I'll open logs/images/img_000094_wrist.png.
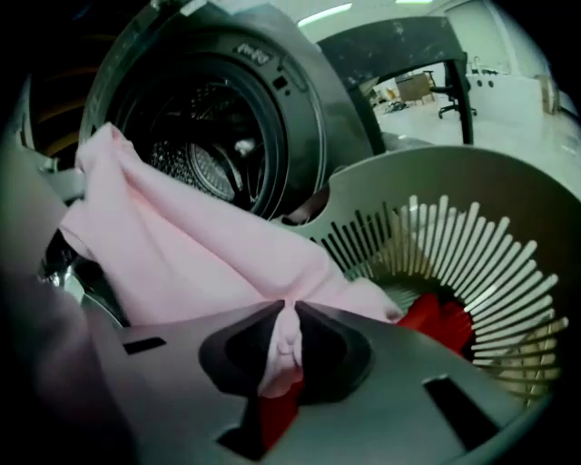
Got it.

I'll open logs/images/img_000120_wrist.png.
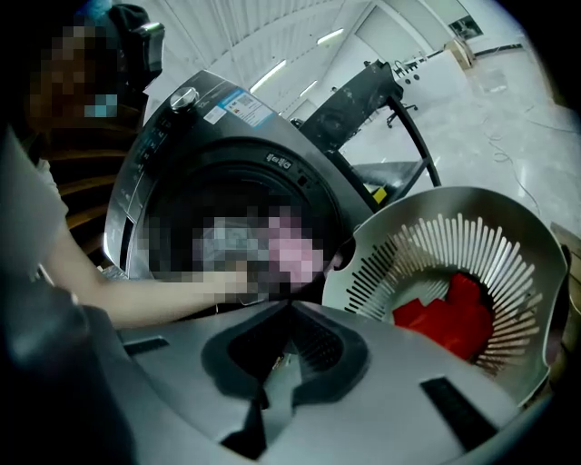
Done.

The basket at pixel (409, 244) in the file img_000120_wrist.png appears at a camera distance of 270 millimeters.
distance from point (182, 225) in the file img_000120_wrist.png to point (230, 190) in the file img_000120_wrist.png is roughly 137 millimeters
